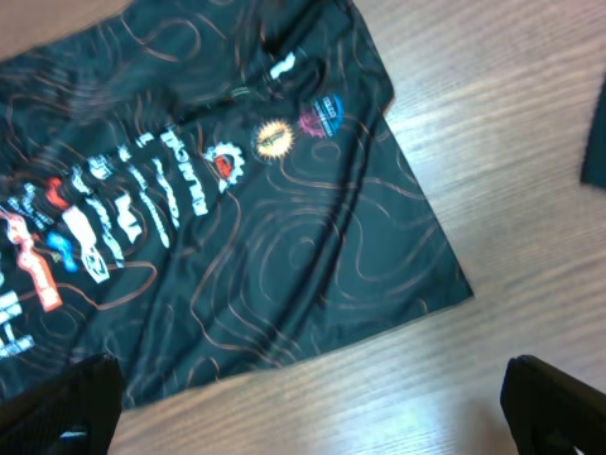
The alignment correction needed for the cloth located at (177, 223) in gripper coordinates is 14 cm to the left and 10 cm down.
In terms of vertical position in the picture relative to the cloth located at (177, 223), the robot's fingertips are further down.
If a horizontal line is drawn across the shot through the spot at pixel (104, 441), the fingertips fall above it.
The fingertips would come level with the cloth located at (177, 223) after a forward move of 30 cm.
